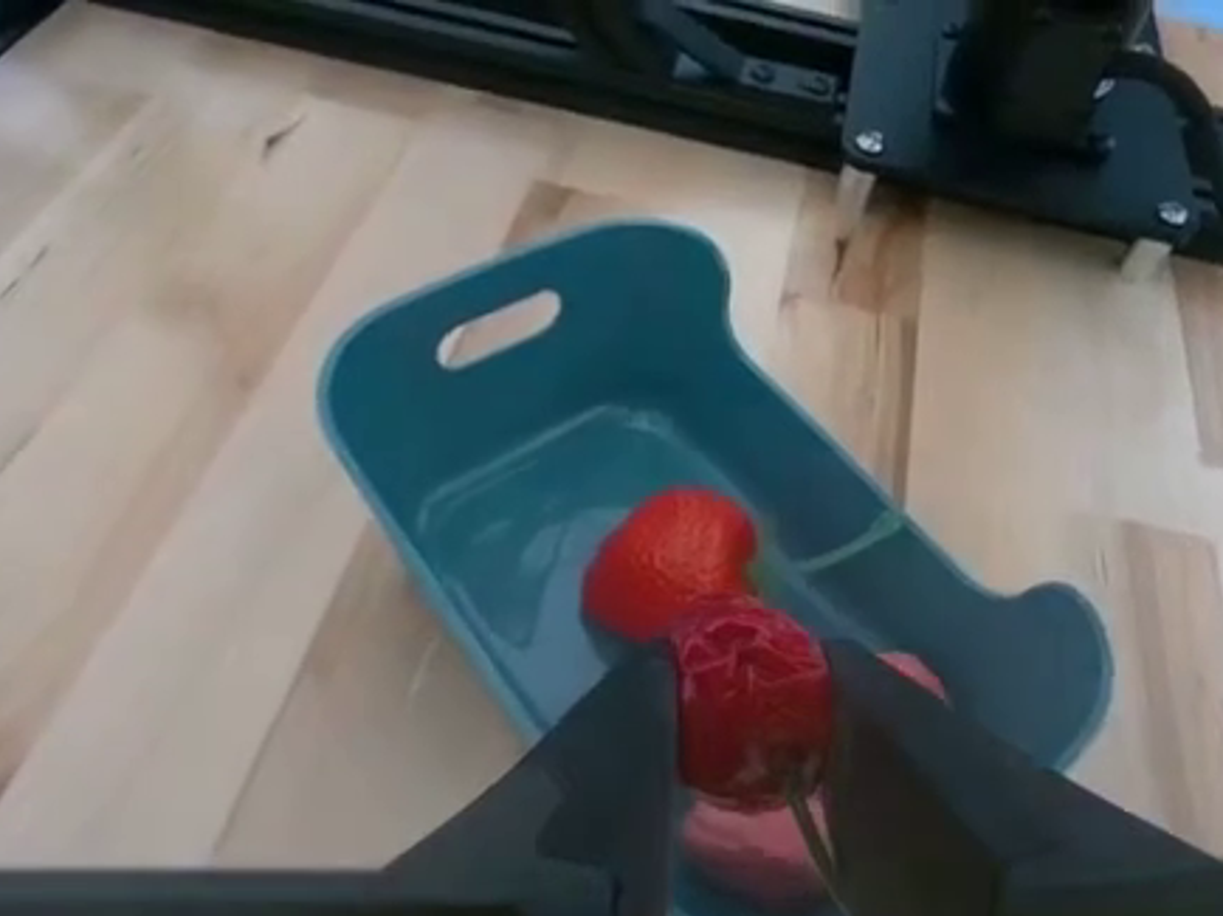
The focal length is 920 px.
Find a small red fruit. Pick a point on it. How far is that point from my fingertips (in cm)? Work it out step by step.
Where the fingertips would meet: at (755, 669), depth ≈ 10.9 cm
Small red fruit: at (677, 553), depth ≈ 20.1 cm
Forward = object depth - fingertip depth = 20.1 - 10.9 = 9.2 cm
Right of the fingertips ≈ -0.8 cm
Down from the fingertips ≈ -1.0 cm
Distance = sqrt(forward^2 + right^2 + down^2) = sqrt(9.2^2 + (-0.8)^2 + (-1.0)^2) = 9.3 cm
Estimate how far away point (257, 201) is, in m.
0.297
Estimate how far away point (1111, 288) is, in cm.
32.4
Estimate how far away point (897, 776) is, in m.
0.076
